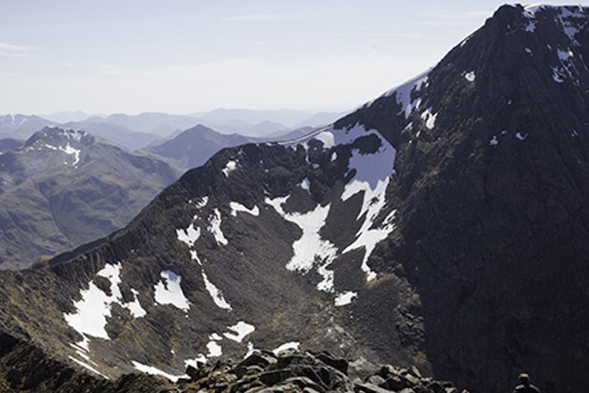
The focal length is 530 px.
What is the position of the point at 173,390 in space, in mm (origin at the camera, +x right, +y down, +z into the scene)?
(-6410, 10435, 26905)

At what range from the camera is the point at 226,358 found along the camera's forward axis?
30.4 meters

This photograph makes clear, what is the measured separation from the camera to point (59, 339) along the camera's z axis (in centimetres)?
7185

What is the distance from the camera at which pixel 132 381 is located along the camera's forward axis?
121ft

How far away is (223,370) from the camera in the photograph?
27302mm

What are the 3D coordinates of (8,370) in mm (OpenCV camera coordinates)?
(-27012, 16642, 47491)

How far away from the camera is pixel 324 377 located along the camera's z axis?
23821 mm

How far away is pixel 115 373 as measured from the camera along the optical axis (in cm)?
6521

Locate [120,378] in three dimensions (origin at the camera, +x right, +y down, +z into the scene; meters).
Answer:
(-13.31, 14.10, 38.80)

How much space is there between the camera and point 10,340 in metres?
52.0

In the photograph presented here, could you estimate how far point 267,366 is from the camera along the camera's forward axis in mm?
25172

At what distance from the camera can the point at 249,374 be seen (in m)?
24.4
